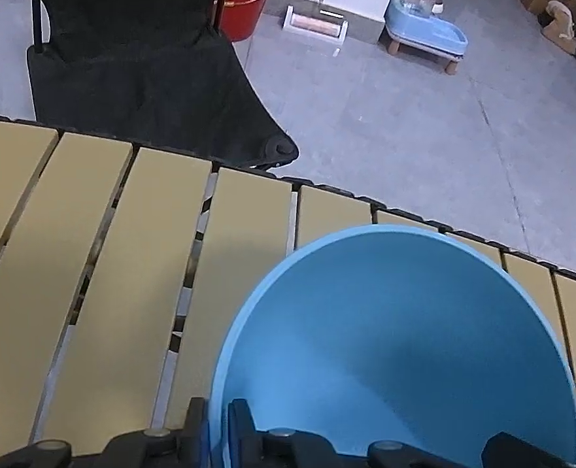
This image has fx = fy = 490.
For the spot at pixel x=56, y=458 versus the spot at pixel x=332, y=144, closer to the camera is the spot at pixel x=56, y=458.
In this image, the depth of the spot at pixel x=288, y=157 is roughly 26.2 in.
The spot at pixel x=541, y=358 lies at roughly 6.9 in from the camera.
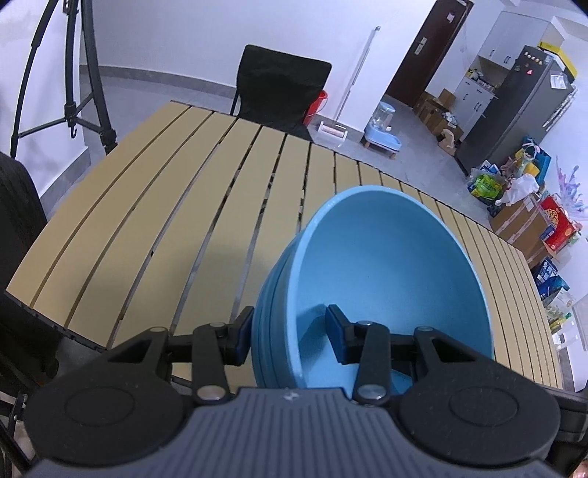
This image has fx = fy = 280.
For the spot at pixel x=454, y=284 versus the spot at pixel x=452, y=91, closer to the camera is the spot at pixel x=454, y=284.
In this image, the depth of the spot at pixel x=370, y=368 is roughly 2.7 in.
The spot at pixel x=119, y=323 lies at roughly 9.2 in from the camera.
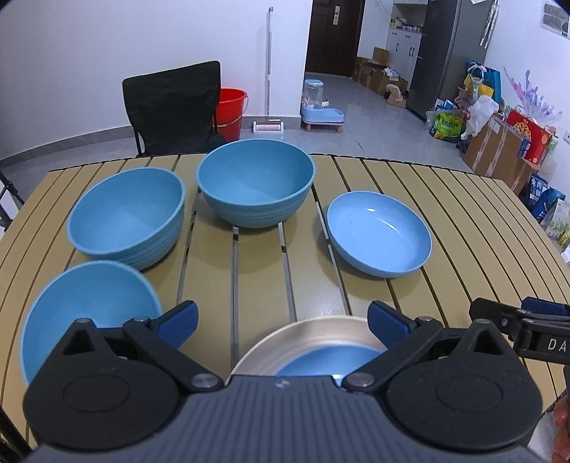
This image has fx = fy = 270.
For the spot at pixel x=323, y=219 versus the spot at pixel x=292, y=57, closer to the camera is the spot at pixel x=323, y=219.
In this image, the depth of the spot at pixel x=441, y=50 is roughly 68.0 in.
The spot at pixel x=358, y=41 lies at roughly 115.6 in from the camera.
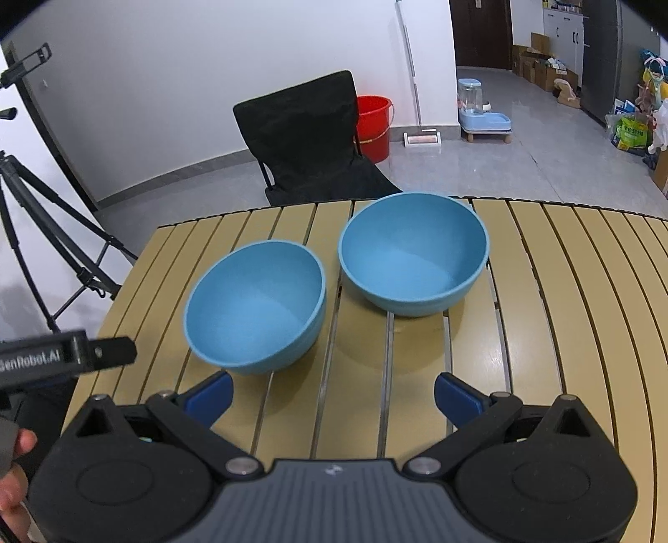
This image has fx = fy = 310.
For the spot at pixel x=281, y=159 versus the spot at pixel x=385, y=140, closer to the camera is the spot at pixel x=281, y=159.
In this image, the depth of the spot at pixel x=376, y=298 is roughly 10.1 in.
The spot at pixel x=301, y=316 lies at roughly 12.8 in from the camera.
